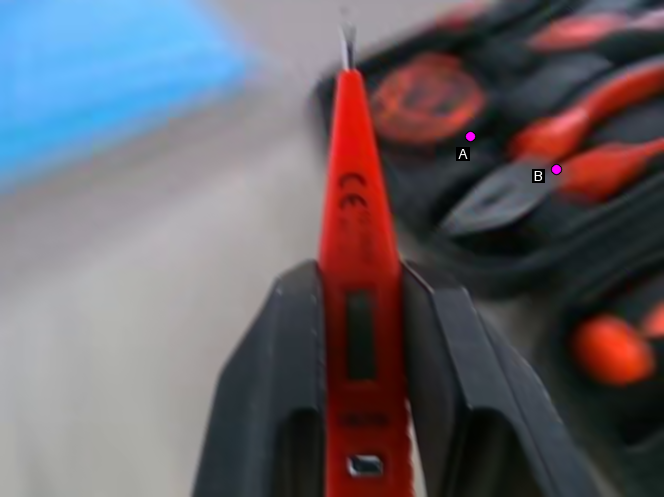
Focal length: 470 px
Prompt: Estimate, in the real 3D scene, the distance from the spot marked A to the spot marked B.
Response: 0.034 m

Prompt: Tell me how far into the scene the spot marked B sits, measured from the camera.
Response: 0.172 m

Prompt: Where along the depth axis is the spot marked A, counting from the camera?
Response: 0.184 m

